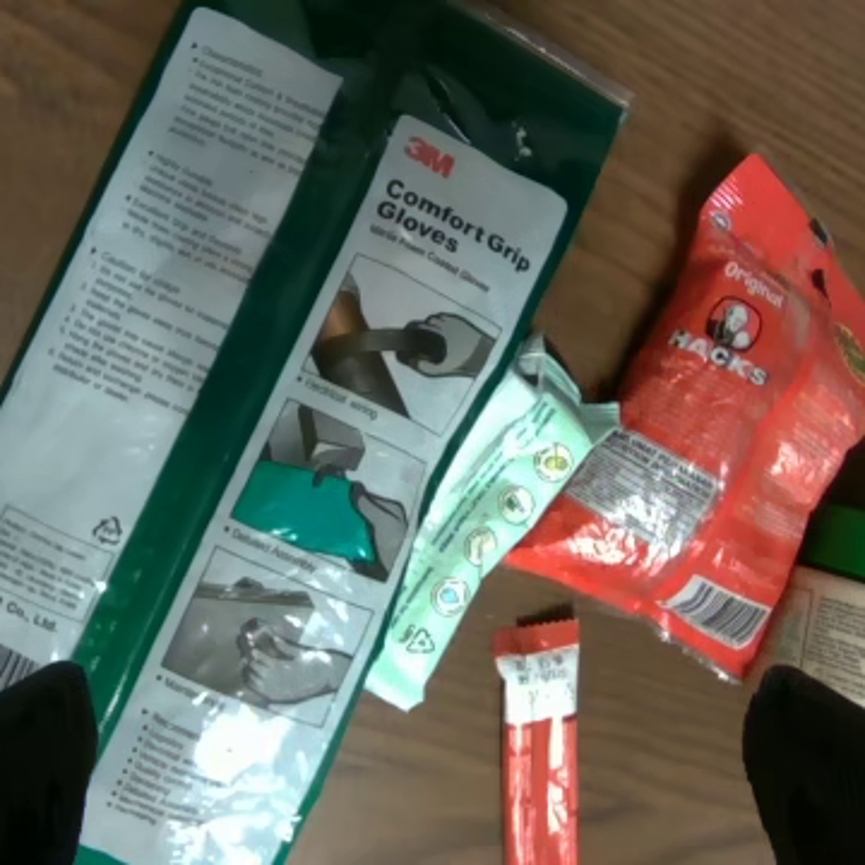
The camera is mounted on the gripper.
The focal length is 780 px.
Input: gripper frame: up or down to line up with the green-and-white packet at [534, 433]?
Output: down
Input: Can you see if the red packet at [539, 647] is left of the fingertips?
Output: no
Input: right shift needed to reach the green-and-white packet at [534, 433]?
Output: yes
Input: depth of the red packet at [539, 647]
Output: 28.6 cm
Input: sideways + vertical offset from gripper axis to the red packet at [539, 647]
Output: right: 4.6 cm, then down: 12.4 cm
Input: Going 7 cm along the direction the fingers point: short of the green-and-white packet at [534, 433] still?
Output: yes
